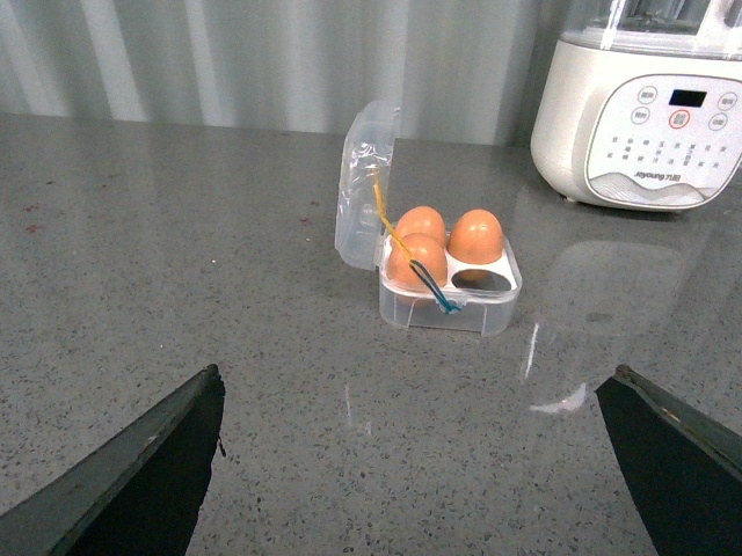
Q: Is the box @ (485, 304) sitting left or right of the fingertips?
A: Right, no doubt.
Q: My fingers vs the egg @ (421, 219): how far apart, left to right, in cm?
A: Around 3.1 cm right.
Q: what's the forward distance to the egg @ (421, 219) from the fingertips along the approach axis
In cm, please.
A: Estimated 25.3 cm.
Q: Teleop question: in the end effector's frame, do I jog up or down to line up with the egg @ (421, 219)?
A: Move the gripper down.
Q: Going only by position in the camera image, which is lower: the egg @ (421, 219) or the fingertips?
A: In the camera image, the fingertips appear lower than the egg @ (421, 219).
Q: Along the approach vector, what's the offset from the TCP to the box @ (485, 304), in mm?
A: 190 mm forward.
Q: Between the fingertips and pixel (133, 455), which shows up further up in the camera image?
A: The fingertips are further up in the camera image.
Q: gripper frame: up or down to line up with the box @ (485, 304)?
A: It's down in the gripper's frame.
